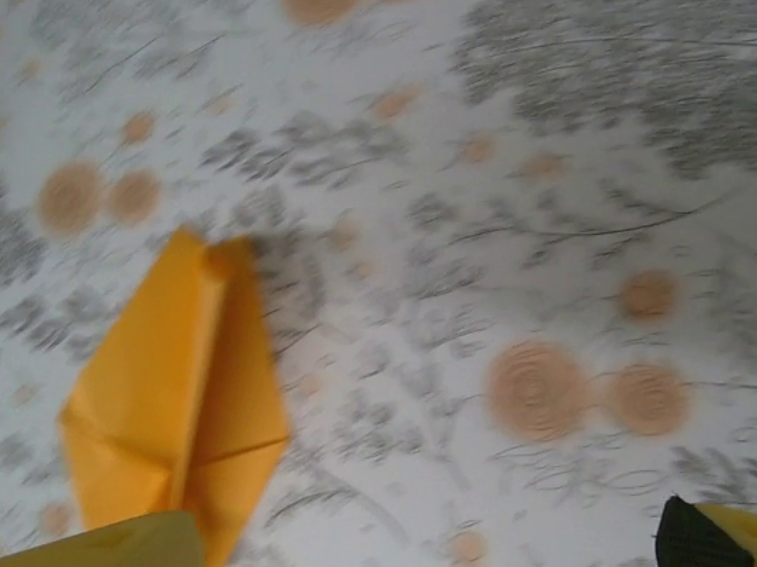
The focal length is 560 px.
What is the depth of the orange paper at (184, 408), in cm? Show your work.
True size ≈ 9.4 cm
Opposite edges: (92, 361), (278, 457)
Apparent size = sqrt((278 - 92)^2 + (457 - 361)^2) = 209 px
Depth = focal length * true size / apparent size = 560 * 9.4 / 209 = 25.2 cm
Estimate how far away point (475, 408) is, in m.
0.222
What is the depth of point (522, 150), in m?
0.232
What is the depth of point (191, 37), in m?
0.287
